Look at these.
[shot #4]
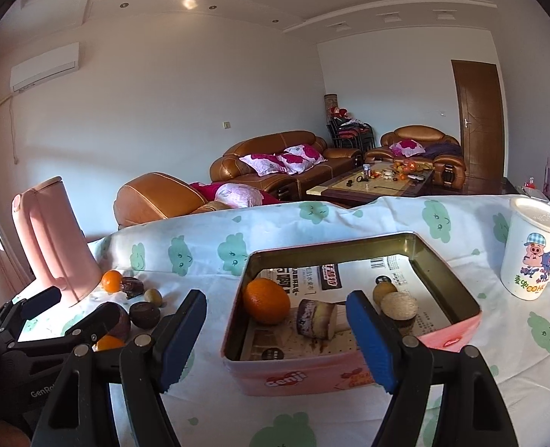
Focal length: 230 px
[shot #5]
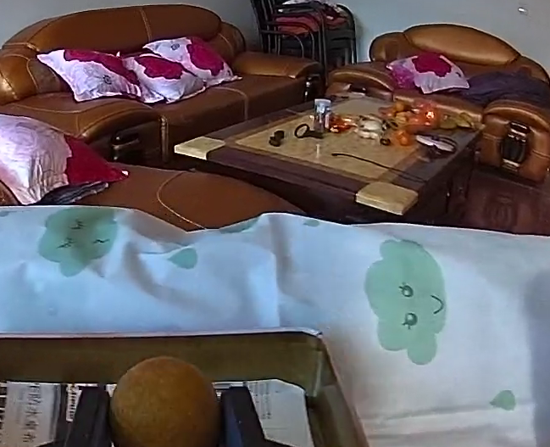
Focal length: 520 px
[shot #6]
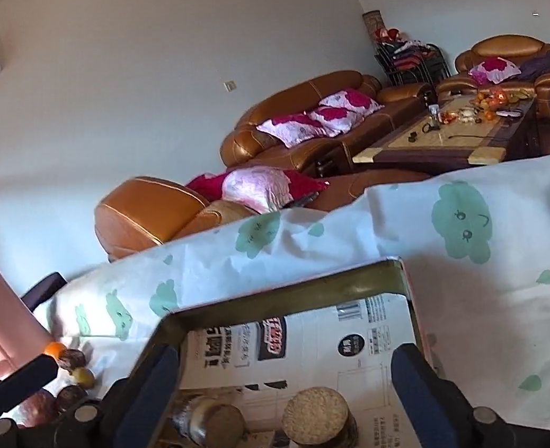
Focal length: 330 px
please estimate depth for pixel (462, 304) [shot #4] 142 millimeters
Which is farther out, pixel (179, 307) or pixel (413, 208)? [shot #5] Pixel (413, 208)
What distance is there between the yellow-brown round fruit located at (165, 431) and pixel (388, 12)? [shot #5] 4458 millimeters
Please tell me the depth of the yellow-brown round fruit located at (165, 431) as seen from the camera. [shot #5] 103 millimeters
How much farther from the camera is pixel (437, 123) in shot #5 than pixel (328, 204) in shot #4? 1721 millimeters
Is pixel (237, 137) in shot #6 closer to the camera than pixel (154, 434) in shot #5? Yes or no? No
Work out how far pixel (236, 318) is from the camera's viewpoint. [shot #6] 256 millimeters
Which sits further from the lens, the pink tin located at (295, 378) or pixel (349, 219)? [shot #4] Pixel (349, 219)
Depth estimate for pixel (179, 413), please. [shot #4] 127 millimeters
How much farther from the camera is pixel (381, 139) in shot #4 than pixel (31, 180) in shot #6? 1684 millimeters
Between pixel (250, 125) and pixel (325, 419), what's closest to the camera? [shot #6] Pixel (325, 419)
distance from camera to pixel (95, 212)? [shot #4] 1788 millimeters
